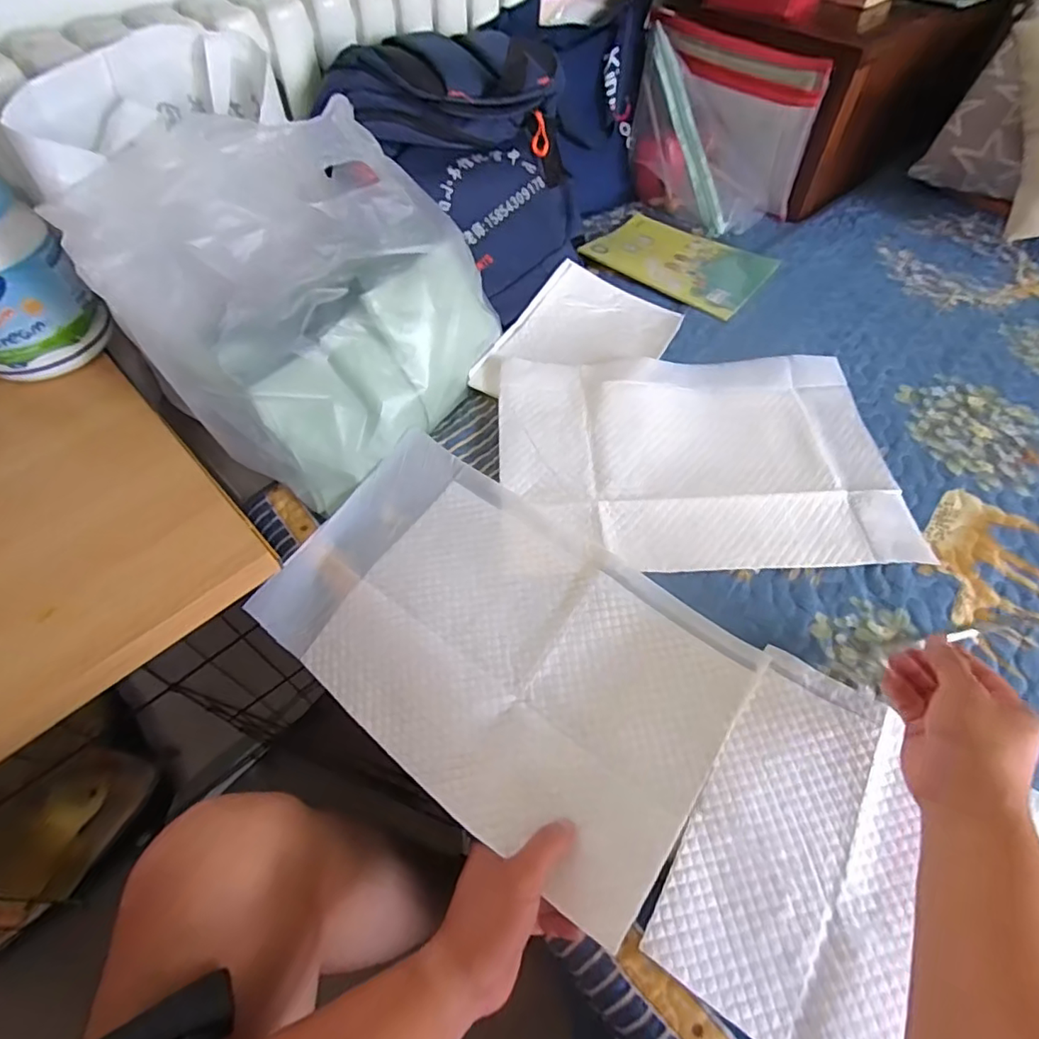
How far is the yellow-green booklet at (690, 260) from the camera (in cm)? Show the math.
Edges: (591, 240), (753, 295)
Physical size ≈ 26.7 cm
Size in the image = √((753 − 591)² + (295 − 240)²) = 171 px
Focal length ≈ 560 px
Distance = focal length × physical size ÷ size in the image = 560 × 26.7 ÷ 171 = 87.4 cm
